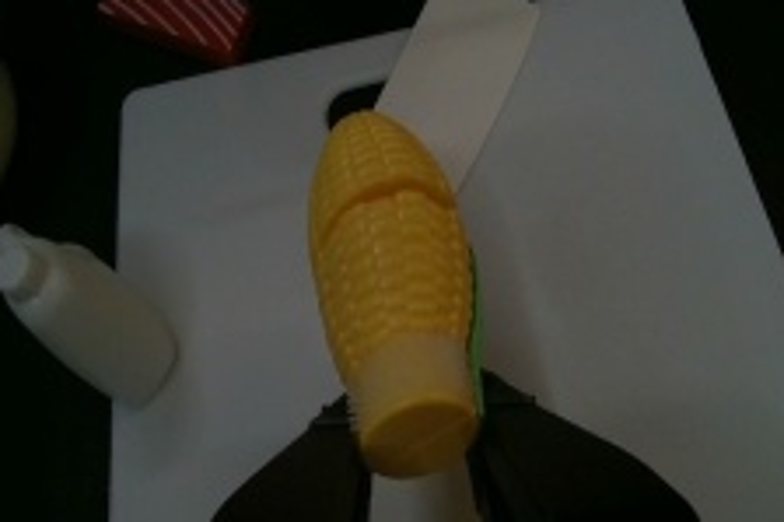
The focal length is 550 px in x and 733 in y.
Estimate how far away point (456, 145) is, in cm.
24.3
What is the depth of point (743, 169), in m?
0.231
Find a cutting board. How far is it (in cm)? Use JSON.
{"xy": [673, 246], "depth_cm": 22.2}
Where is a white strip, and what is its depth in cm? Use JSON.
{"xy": [474, 50], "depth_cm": 25.7}
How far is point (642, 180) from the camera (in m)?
0.232
